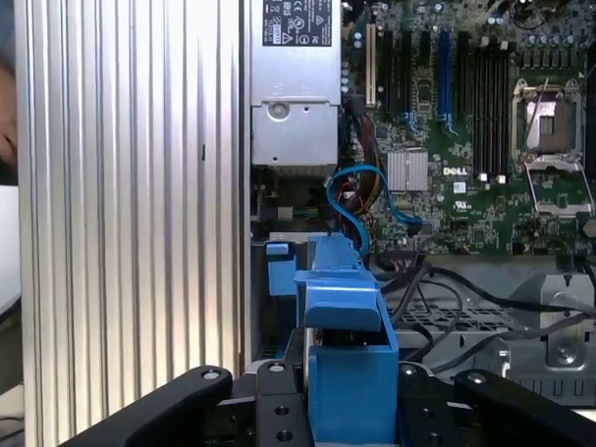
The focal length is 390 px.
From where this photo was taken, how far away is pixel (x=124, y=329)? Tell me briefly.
Approximately 44.6 cm.
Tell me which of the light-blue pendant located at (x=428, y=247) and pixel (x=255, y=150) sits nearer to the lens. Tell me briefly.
I can't find the light-blue pendant in this picture.
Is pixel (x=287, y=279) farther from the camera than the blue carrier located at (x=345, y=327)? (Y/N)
Y
